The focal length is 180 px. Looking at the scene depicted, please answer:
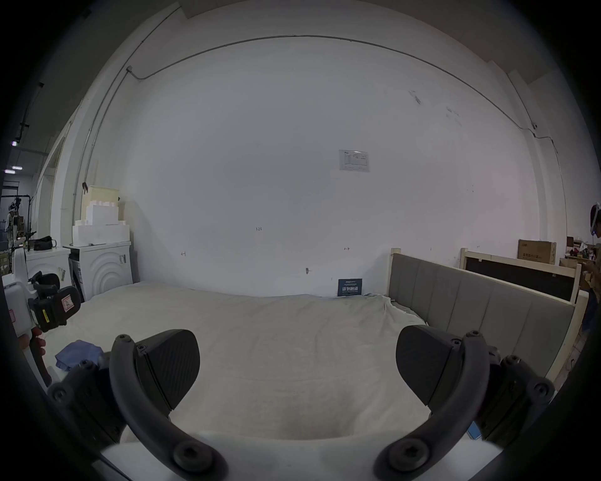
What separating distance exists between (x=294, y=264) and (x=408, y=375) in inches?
45.99

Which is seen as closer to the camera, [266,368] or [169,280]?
[266,368]

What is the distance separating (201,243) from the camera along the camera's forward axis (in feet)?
4.00

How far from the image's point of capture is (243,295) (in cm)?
123.0

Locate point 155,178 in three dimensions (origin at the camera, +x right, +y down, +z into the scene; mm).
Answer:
(-1314, -563, 1194)

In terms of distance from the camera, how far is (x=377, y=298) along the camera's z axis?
3.488ft

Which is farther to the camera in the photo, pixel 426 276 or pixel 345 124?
pixel 345 124

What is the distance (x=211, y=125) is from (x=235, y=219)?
0.86 m

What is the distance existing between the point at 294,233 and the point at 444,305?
3.196 feet

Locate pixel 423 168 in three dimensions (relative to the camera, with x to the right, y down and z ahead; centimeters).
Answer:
(102.2, -59.9, 117.5)

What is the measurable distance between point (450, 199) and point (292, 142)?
143.4cm

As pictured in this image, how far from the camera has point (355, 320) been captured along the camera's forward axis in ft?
2.63

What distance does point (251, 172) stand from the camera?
46.89 inches

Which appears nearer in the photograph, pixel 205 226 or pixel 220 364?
pixel 220 364

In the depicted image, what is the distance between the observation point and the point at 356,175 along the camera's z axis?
1189 mm

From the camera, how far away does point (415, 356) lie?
0.06 metres

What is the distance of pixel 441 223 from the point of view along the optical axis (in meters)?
1.20

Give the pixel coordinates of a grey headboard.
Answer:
(471, 303)
